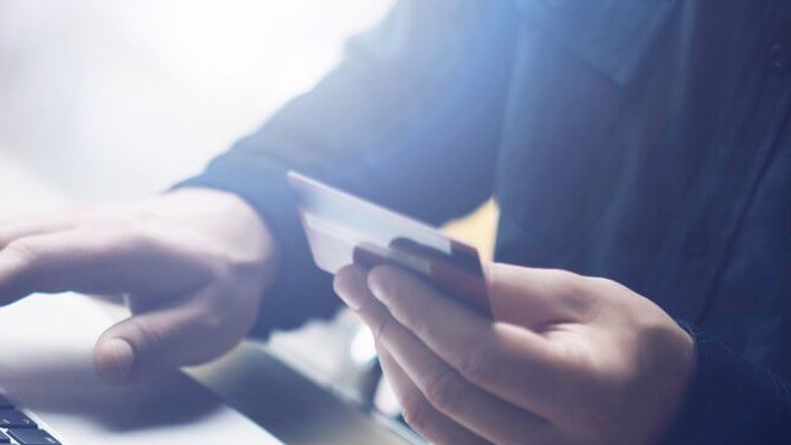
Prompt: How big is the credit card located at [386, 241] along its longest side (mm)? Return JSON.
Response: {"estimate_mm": 80}

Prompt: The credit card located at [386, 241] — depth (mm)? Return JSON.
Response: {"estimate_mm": 584}

